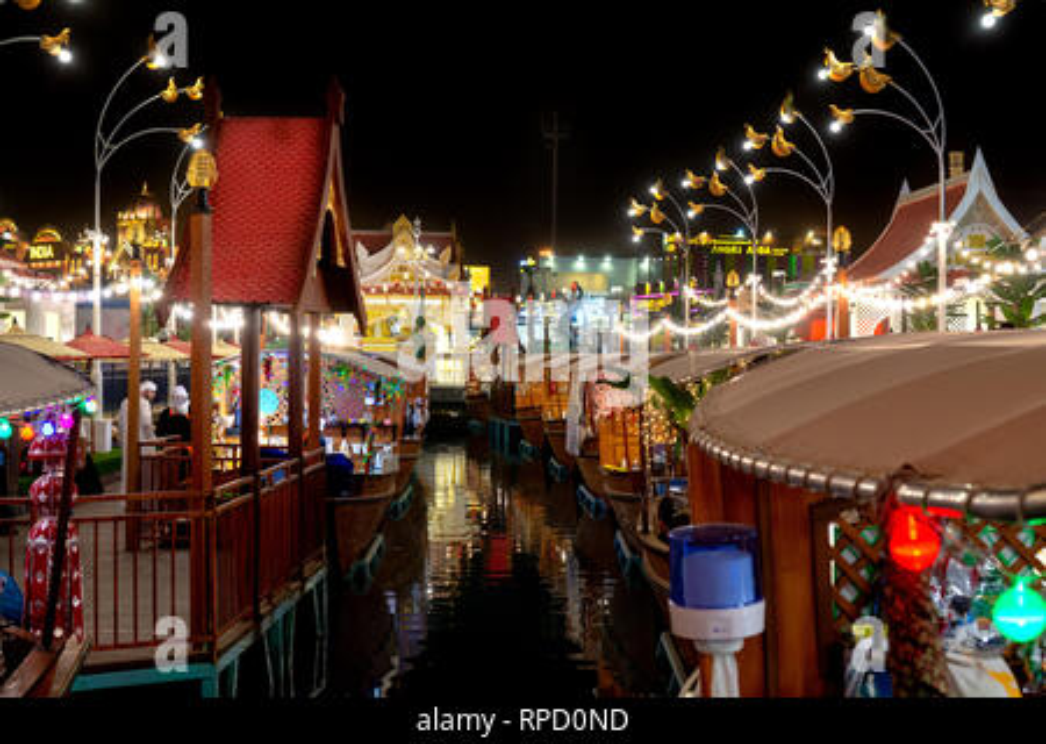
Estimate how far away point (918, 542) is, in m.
4.418
